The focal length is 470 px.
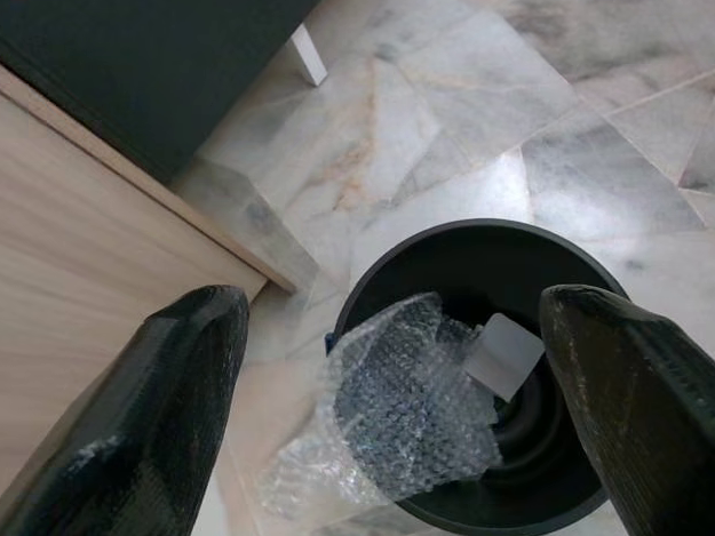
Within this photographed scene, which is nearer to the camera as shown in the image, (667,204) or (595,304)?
(595,304)

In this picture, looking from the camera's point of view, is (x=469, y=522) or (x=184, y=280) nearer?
(x=469, y=522)

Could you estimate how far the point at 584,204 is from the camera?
29.29 inches

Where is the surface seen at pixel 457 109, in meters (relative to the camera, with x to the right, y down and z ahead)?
(0.187, -0.300, 0.872)

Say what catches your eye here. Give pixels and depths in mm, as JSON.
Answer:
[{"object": "small white card", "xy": [506, 356], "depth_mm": 658}]

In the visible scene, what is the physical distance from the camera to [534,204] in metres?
0.77

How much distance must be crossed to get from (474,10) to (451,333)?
0.69 m

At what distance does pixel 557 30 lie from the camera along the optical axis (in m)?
0.87

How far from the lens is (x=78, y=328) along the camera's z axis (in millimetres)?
517

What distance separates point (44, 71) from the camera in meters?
0.51

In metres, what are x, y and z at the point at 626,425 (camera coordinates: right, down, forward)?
(0.042, 0.025, 0.072)

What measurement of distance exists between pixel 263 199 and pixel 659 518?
2.955ft

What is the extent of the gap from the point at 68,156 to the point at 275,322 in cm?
47.0

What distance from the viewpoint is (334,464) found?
0.41 metres

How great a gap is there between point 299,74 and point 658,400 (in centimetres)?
106.2

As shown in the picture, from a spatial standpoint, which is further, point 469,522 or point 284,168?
point 284,168

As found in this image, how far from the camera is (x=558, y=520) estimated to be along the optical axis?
403 mm

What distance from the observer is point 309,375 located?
2.555 feet
